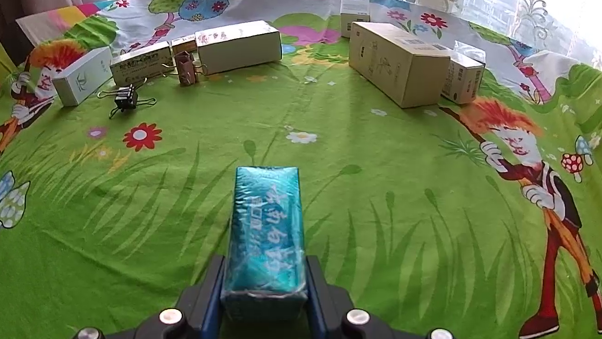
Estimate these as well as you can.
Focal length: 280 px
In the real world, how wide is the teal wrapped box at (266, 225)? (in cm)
2.9
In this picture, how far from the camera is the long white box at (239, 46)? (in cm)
26.8
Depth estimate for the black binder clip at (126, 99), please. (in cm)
23.0
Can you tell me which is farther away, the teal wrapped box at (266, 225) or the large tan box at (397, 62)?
large tan box
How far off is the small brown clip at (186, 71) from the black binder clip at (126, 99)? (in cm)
6.6
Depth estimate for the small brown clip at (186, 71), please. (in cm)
25.6
